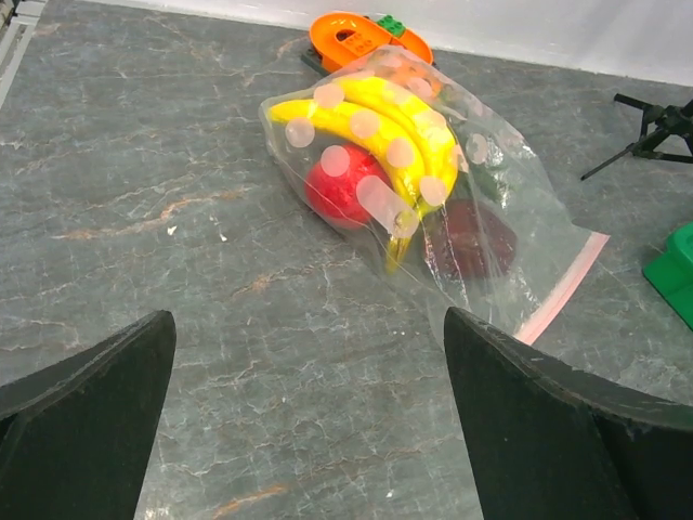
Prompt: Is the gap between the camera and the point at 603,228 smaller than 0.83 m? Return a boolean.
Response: true

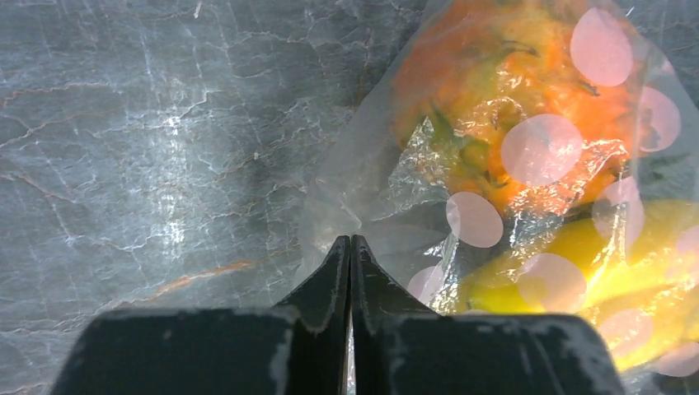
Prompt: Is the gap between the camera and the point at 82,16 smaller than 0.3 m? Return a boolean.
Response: true

